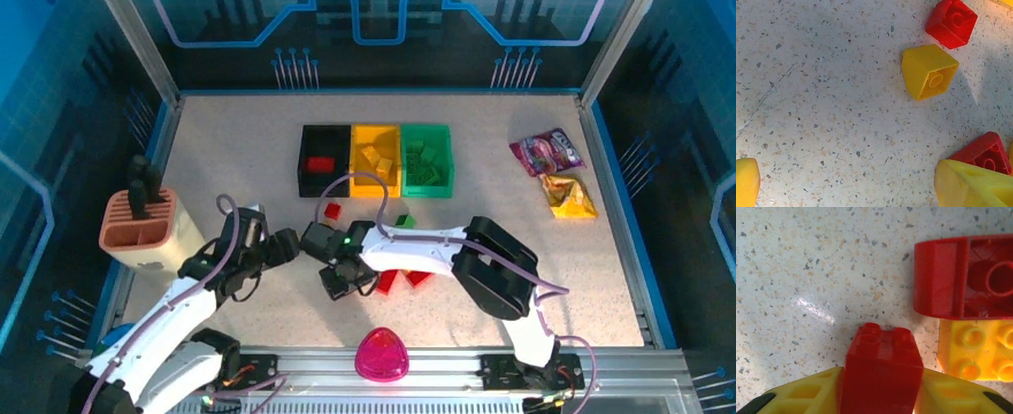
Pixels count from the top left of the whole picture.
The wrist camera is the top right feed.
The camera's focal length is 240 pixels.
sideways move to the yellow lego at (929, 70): 5.9 centimetres right.
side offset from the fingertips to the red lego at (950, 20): 8.5 centimetres right.
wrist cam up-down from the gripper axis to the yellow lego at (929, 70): 0.2 centimetres up.
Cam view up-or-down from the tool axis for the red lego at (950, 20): Up.
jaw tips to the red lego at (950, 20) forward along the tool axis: 13.6 centimetres.
